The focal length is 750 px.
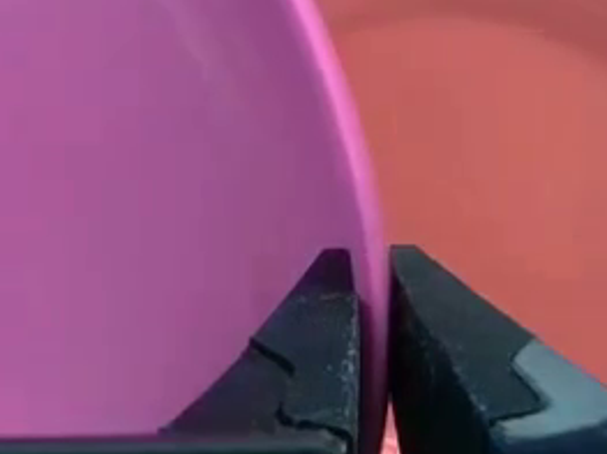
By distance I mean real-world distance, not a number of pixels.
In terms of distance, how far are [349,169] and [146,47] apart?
0.185ft

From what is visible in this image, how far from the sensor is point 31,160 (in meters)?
0.15

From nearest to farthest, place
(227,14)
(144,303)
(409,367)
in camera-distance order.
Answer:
(409,367)
(227,14)
(144,303)

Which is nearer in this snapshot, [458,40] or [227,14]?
[227,14]

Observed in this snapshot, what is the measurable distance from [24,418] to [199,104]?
84 millimetres

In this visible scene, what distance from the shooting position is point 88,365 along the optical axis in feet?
0.51

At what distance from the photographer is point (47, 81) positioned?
14.5 cm

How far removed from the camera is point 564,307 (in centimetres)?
24.1

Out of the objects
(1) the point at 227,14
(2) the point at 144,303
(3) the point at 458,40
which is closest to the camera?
(1) the point at 227,14

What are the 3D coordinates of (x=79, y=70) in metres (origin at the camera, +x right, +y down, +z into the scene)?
(-0.043, -0.030, 0.140)

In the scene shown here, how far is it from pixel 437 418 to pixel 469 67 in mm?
190

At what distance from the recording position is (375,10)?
244 mm

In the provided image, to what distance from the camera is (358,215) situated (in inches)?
3.67

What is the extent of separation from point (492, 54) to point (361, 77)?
44 mm

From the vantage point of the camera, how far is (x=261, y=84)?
4.57 inches

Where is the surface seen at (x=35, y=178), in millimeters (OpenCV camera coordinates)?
(-55, -10, 152)

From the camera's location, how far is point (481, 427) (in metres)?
0.07

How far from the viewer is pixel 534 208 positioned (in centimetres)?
24.6

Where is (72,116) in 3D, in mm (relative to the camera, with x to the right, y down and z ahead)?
(-45, -22, 144)

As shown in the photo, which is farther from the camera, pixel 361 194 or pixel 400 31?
pixel 400 31

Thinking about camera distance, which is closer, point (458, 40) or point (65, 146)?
point (65, 146)
